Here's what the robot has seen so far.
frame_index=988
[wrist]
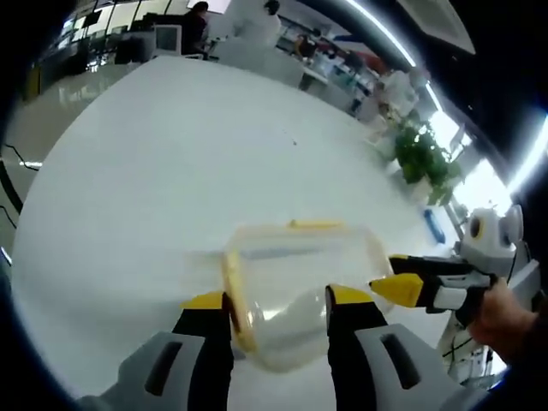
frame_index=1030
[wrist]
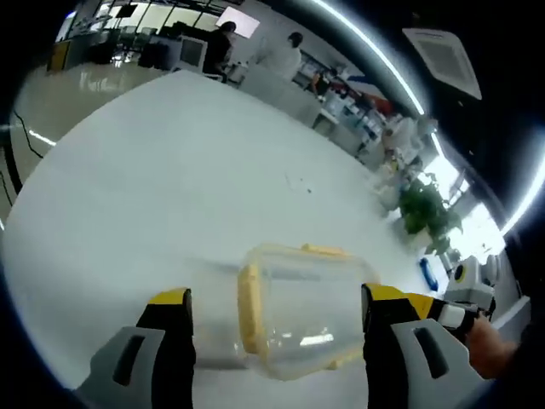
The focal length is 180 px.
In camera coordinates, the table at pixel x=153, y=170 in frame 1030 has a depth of 20 cm.
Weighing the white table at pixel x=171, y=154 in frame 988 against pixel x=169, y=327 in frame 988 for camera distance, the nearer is pixel x=169, y=327 in frame 988.
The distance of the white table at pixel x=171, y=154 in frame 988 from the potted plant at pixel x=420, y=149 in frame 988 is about 76 cm.
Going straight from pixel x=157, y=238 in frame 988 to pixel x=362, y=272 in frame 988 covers 23 cm.
